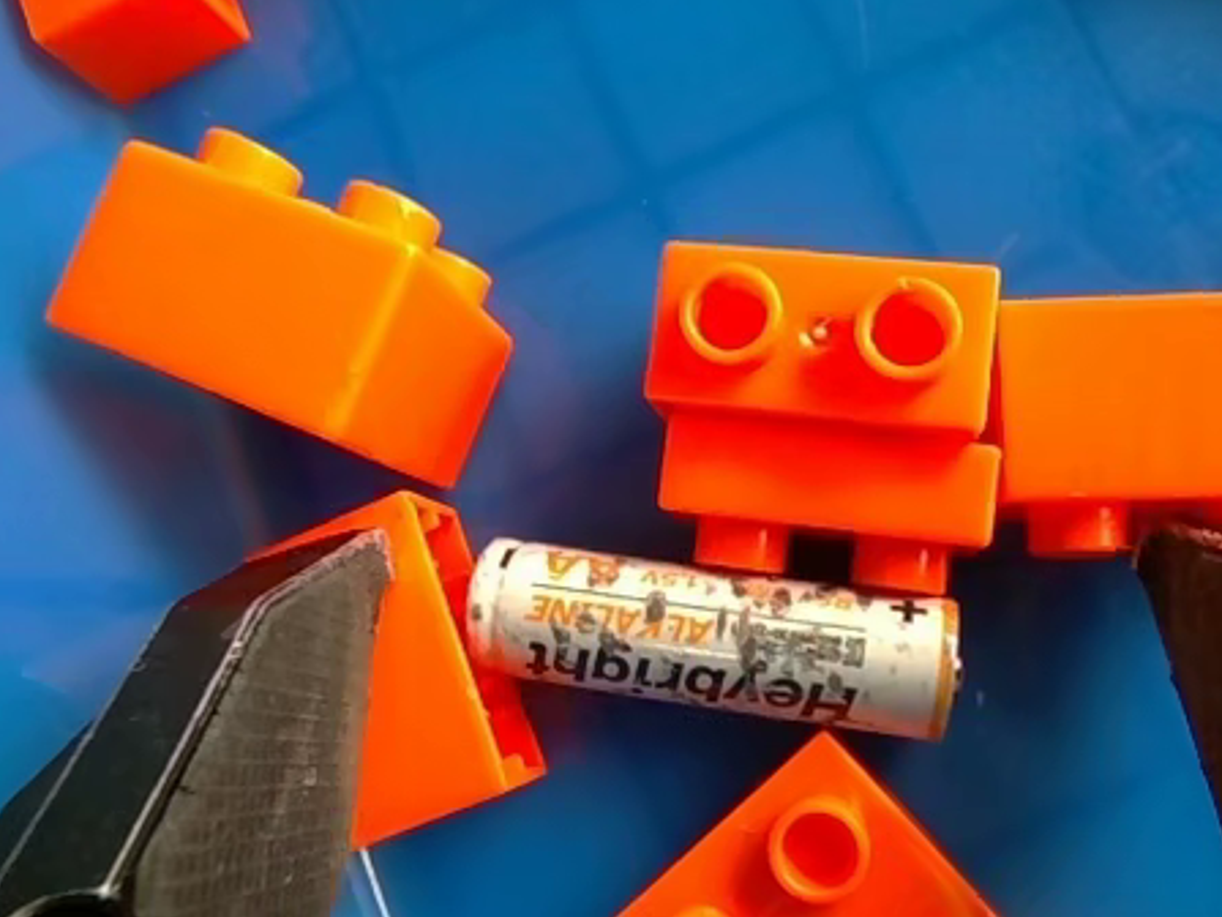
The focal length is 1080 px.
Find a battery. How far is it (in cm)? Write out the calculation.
Location: (792, 650)
Opposite edges: (466, 605), (958, 672)
Apparent size = √((958 − 466)² + (672 − 605)²) = 497 px
Physical size ≈ 4.4 cm
Depth = focal length × physical size ÷ apparent size = 1080 × 4.4 ÷ 497 = 9.6 cm
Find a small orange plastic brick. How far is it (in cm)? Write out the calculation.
Location: (331, 323)
Opposite edges: (98, 206), (500, 375)
Apparent size = √((500 − 98)² + (375 − 206)²) = 436 px
Physical size ≈ 3.9 cm
Depth = focal length × physical size ÷ apparent size = 1080 × 3.9 ÷ 436 = 9.7 cm
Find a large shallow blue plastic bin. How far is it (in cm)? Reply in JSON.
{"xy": [1046, 64], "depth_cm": 11.1}
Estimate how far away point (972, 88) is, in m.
0.112
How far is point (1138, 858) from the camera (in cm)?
10.0
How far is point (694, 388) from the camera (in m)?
0.095
